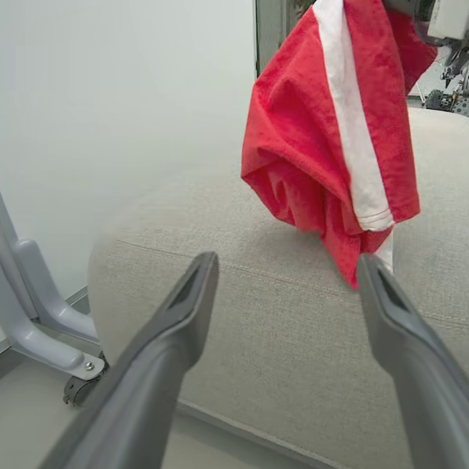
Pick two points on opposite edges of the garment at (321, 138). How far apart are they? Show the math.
True size ~ 13.8 cm
Opposite edges: (246, 130), (411, 148)
Apparent size = sqrt((411 - 246)**2 + (148 - 130)**2) = 166 px
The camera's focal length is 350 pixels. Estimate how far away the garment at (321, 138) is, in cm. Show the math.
Depth = focal length * true size / apparent size = 350 * 13.8 / 166 = 29.1 cm
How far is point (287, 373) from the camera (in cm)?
35.8
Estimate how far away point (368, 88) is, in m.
0.267
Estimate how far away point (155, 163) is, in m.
0.897
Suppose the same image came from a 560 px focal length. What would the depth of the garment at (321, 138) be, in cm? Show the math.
Depth = focal length * true size / apparent size = 560 * 13.8 / 166 = 46.6 cm
